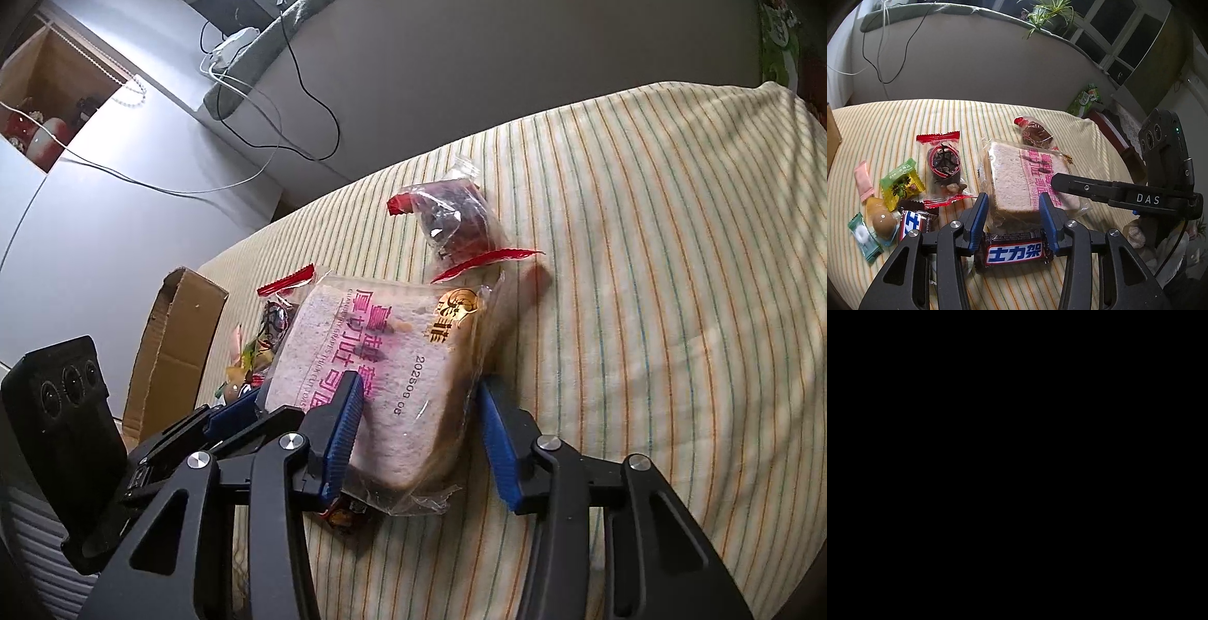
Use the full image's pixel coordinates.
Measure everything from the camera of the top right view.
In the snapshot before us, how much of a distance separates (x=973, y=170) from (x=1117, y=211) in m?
0.27

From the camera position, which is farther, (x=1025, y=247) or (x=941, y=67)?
(x=941, y=67)

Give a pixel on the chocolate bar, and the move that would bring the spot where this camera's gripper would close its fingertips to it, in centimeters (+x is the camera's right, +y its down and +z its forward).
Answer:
[1015, 252], offset (0.1, 4.8, -2.0)

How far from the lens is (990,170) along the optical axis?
129 mm

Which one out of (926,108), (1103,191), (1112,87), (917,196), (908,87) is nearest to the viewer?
(1103,191)

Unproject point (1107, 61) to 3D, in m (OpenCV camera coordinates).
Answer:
(1.292, -1.346, 1.401)

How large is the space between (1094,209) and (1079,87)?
79.6 centimetres

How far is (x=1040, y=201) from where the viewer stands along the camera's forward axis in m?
0.11

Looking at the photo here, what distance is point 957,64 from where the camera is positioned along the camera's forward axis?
17.02 inches

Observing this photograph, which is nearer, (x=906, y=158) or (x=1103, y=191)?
(x=1103, y=191)

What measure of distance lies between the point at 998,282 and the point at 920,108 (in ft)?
0.82

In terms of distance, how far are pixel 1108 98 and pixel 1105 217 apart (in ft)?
3.60

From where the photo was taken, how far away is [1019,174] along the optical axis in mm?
138

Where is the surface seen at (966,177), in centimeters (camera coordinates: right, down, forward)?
(-5.4, 2.1, 15.7)

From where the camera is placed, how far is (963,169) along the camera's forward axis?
0.16 metres

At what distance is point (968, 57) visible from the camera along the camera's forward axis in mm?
429

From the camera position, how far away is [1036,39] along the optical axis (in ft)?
1.45

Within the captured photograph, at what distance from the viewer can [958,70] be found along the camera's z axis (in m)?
0.45
